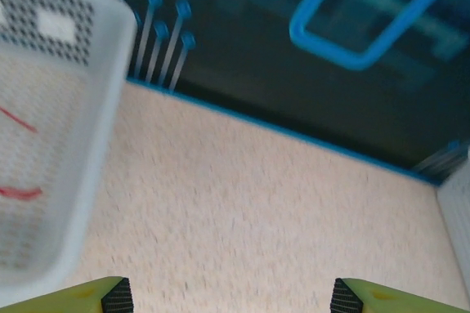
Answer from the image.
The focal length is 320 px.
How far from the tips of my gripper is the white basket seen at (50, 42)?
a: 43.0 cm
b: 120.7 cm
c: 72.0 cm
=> a
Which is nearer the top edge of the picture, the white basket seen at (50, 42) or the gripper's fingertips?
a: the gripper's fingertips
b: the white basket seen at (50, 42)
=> b
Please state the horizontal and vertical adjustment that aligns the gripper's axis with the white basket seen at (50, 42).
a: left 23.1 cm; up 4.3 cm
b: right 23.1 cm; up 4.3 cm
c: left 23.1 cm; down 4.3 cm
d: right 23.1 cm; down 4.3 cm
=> a
